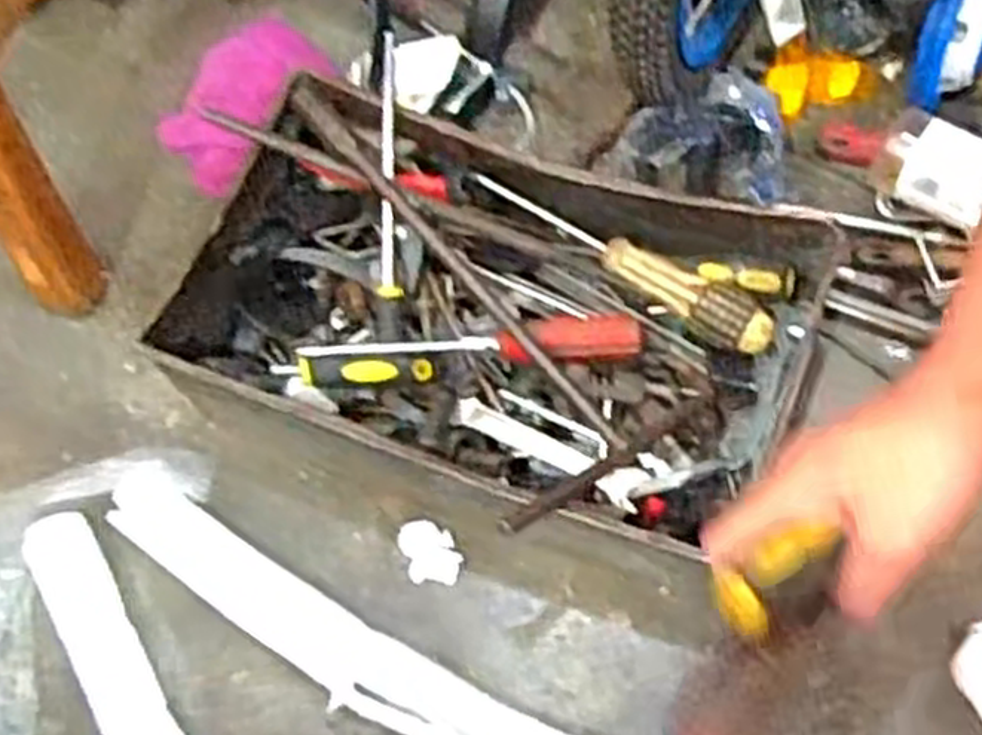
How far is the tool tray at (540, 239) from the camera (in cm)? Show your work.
Edges: (210, 234), (805, 403)
True size ~ 37.8 cm
Size in pixels = sqrt((805 - 210)**2 + (403 - 234)**2) = 619 px
Focal length ~ 1110 px
Depth = focal length * true size / size in pixels = 1110 * 37.8 / 619 = 67.8 cm
